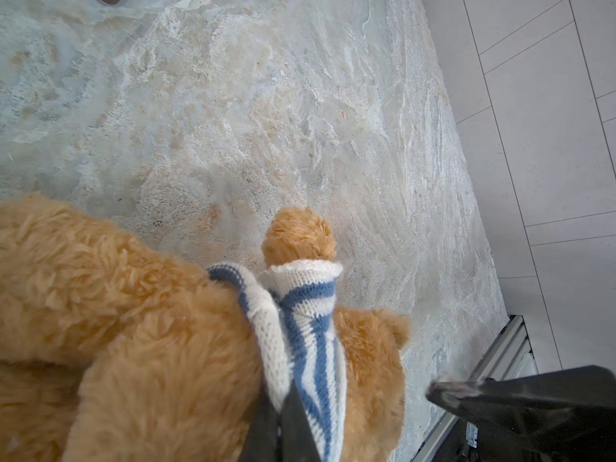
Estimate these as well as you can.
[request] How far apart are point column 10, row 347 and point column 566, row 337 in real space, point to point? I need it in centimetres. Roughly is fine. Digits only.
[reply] 81
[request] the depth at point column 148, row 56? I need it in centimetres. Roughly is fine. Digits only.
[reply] 20
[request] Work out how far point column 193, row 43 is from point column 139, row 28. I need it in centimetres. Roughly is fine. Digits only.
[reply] 4
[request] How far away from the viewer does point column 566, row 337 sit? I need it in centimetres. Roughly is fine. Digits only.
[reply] 57
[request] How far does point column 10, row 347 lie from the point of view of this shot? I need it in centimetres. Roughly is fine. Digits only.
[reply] 8
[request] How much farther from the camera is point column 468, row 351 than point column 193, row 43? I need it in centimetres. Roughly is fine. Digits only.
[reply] 22
